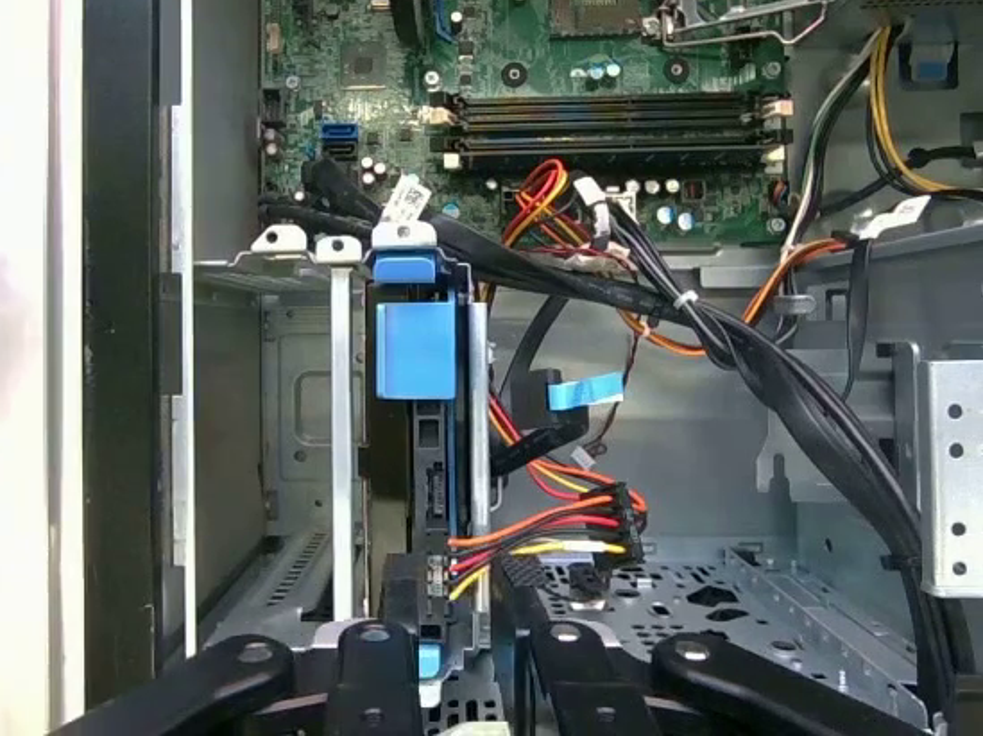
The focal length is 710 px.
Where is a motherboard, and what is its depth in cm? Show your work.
Pixel: (461, 38)
Edges: (264, 62), (785, 62)
Apparent size = 785 - 264 = 521 px
Actual size ~ 24.3 cm
Depth = focal length * actual size / apparent size = 710 * 24.3 / 521 = 33.1 cm
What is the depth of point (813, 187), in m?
0.320
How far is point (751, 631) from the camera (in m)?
0.257
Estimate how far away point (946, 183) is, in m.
0.327
